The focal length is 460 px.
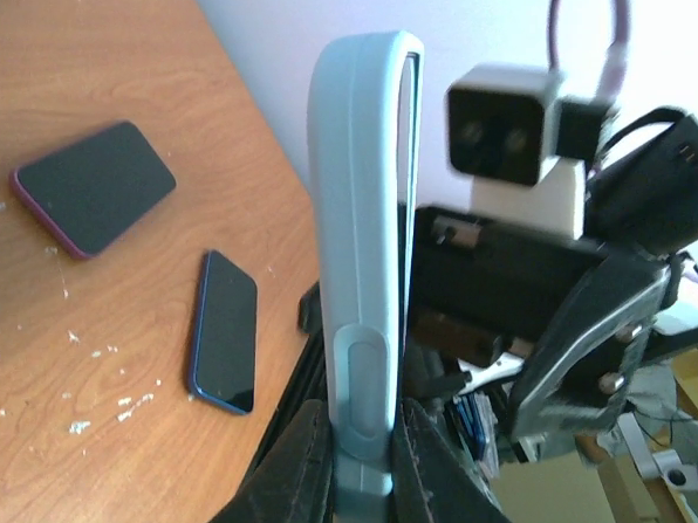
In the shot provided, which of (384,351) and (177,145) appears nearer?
(384,351)

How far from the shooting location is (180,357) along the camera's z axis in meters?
0.356

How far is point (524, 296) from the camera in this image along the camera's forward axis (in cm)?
19.7

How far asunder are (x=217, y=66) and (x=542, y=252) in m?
0.564

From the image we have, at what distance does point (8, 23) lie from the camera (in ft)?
1.098

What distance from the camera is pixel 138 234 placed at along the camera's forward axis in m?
0.368

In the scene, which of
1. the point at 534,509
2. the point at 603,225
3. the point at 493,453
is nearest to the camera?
the point at 603,225

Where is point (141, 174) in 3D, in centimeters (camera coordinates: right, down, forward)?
(-17.4, -7.3, 38.4)

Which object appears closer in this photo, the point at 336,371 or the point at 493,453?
the point at 336,371

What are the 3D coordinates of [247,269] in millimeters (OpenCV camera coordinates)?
(-107, 9, 488)

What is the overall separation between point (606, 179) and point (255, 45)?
1.949ft

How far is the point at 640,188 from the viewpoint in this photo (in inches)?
8.95

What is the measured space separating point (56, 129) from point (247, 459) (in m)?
0.295

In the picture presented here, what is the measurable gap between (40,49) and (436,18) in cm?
48.8

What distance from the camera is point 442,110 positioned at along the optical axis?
0.678 m

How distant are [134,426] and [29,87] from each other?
0.252 meters

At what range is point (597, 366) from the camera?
0.167 meters

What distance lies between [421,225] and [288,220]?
41.7cm

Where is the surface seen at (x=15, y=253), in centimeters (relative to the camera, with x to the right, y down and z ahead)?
(-19.9, -0.5, 27.2)

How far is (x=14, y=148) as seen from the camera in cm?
29.9

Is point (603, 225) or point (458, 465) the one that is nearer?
point (458, 465)

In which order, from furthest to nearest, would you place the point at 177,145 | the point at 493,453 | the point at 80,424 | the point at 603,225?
the point at 493,453
the point at 177,145
the point at 80,424
the point at 603,225

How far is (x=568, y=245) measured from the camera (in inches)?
7.03
